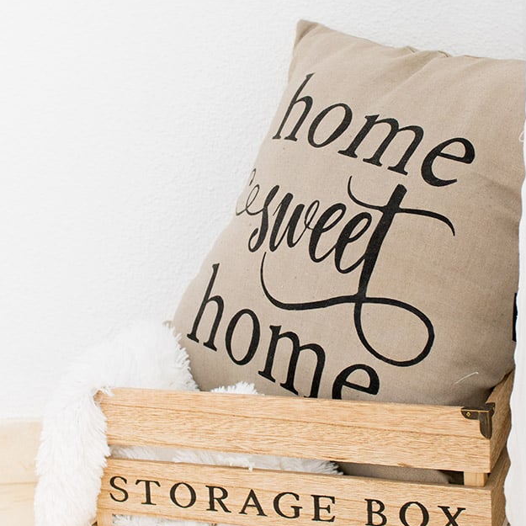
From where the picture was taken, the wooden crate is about 117.2 cm away.
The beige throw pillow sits 120.6 cm from the camera.
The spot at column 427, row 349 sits 115.5 cm from the camera.
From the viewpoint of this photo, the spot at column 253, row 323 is 125.4 cm away.
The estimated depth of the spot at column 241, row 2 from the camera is 152.1 cm.
